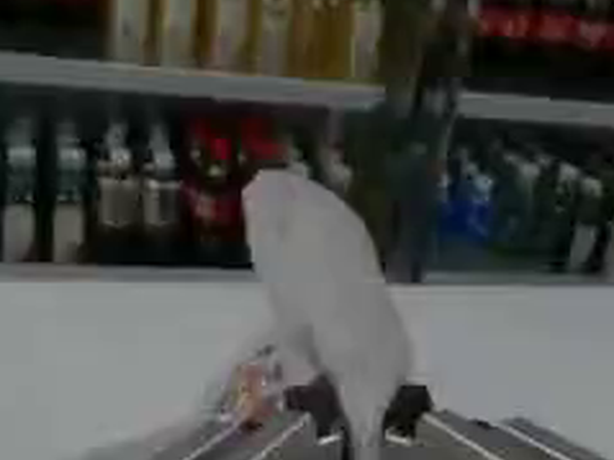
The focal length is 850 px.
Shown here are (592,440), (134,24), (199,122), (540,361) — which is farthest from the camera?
(199,122)

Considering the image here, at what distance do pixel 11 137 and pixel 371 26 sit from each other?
0.587m

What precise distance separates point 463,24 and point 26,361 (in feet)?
2.976

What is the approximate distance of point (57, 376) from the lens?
45.9 cm

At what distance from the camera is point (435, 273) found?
1493 mm

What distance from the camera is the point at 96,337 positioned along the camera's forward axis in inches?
19.53

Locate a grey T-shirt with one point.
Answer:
(327, 296)

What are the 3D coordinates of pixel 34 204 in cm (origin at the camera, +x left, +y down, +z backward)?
(42.4, -4.0, -131.9)

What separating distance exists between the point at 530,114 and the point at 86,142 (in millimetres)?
741

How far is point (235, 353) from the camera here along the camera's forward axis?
504mm

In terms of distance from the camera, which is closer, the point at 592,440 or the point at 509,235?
the point at 592,440

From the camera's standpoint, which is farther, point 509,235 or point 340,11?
point 509,235

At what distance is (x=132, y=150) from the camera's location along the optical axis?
136.5cm

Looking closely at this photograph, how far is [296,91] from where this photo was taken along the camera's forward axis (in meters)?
1.306

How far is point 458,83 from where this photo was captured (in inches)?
49.49

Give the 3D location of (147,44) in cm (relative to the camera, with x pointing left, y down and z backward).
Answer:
(23.8, -27.6, -125.5)

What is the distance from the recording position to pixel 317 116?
1.557m

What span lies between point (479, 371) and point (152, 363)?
20.0 centimetres
